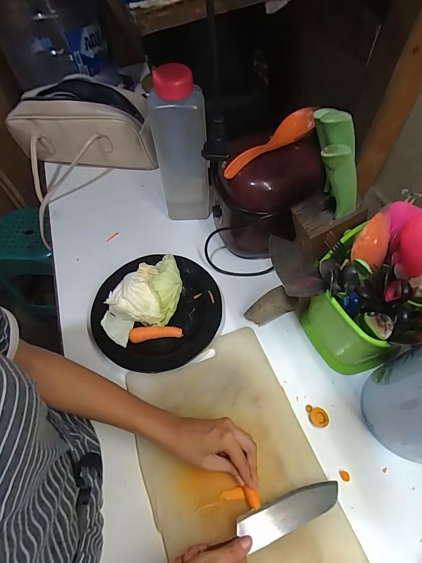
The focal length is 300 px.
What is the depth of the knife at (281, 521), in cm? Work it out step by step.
Edges: (236, 536), (338, 484)
Actual size parallel to the image plane ≈ 13.8 cm
Size in the image = √((338 − 236)² + (536 − 484)²) = 114 px
Distance = focal length × actual size / size in the image = 300 × 13.8 / 114 = 36.3 cm
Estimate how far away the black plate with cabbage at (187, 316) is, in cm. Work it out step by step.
Edges: (90, 313), (222, 313)
Actual size parallel to the image plane ≈ 23.1 cm
Size in the image = 222 − 90 = 132 px
Distance = focal length × actual size / size in the image = 300 × 23.1 / 132 = 52.5 cm
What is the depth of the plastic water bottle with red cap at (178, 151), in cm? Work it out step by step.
Edges: (174, 62), (182, 220)
Actual size parallel to the image plane ≈ 31.5 cm
Size in the image = √((182 − 174)² + (220 − 62)²) = 158 px
Distance = focal length × actual size / size in the image = 300 × 31.5 / 158 = 59.8 cm
